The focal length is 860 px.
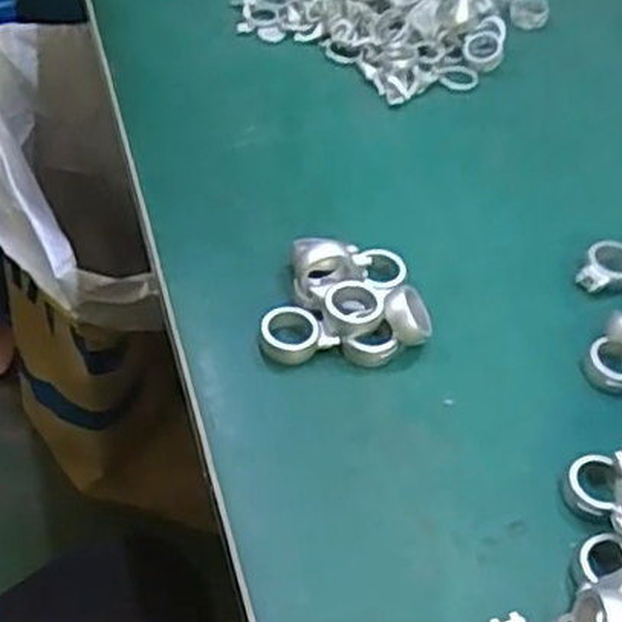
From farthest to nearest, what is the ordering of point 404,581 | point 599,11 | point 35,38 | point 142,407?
point 142,407, point 35,38, point 599,11, point 404,581

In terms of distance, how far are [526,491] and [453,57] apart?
30.4 cm

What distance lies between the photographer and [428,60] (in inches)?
21.37

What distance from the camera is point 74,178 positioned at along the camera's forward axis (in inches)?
38.87

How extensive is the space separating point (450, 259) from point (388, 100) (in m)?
0.133

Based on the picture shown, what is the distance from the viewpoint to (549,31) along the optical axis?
60.3cm

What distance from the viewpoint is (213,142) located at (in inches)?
19.07

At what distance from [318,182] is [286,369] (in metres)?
0.126

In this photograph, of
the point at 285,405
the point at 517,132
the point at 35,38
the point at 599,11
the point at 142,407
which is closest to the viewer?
the point at 285,405

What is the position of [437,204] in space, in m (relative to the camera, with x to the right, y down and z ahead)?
(0.065, -0.054, 0.461)

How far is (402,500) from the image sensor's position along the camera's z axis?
338mm

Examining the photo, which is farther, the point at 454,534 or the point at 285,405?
the point at 285,405

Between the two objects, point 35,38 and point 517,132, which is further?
point 35,38

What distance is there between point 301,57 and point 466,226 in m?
0.174

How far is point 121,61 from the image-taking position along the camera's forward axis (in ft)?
1.717

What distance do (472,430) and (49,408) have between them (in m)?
0.705

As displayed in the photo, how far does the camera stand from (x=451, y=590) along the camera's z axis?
12.27 inches

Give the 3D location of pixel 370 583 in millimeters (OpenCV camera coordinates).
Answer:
(22, 102, 313)

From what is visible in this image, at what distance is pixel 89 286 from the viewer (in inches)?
27.24

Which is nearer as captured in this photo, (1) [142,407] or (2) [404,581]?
(2) [404,581]

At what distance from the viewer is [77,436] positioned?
0.957 m

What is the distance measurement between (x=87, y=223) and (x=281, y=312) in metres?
0.729

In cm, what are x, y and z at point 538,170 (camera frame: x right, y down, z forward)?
(12.5, -7.5, 49.2)
